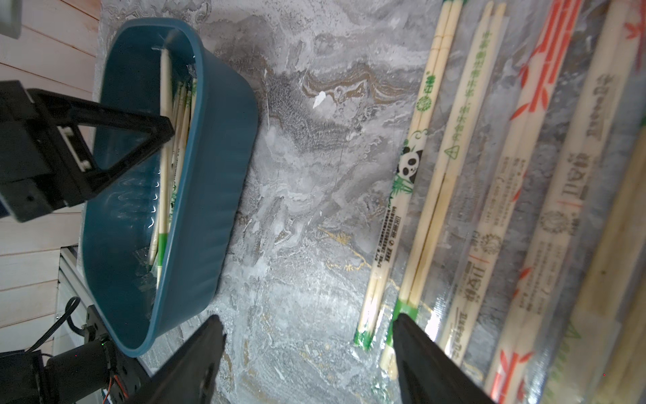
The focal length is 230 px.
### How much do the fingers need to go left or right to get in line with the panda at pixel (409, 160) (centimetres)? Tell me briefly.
It comes to 5.6 cm to the right.

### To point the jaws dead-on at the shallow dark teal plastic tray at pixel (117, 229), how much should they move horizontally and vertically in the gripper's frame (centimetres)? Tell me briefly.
It's 21.9 cm to the left and 5.4 cm down.

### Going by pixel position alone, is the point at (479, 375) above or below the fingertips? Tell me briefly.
The point at (479, 375) appears below the fingertips in the shot.

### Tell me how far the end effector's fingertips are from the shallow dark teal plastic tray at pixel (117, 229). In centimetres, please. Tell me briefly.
approx 27.0 cm

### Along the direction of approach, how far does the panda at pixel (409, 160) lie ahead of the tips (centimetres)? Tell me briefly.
6.4 cm or so.

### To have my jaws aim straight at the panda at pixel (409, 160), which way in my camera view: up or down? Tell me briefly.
The gripper should go up.

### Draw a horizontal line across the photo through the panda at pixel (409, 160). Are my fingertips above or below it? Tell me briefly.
The fingertips appear below the panda at pixel (409, 160) in the photo.

